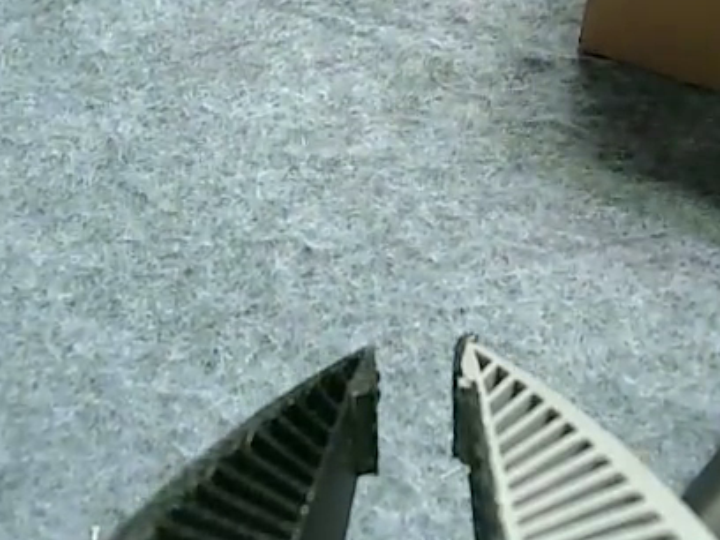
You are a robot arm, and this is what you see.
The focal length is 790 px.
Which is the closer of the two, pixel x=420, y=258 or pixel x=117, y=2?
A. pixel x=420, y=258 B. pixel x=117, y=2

A. pixel x=420, y=258

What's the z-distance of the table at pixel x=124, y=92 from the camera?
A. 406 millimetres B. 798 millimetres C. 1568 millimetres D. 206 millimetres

D. 206 millimetres

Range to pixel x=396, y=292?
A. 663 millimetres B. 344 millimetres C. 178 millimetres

C. 178 millimetres

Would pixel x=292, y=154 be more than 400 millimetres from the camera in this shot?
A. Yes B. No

B. No

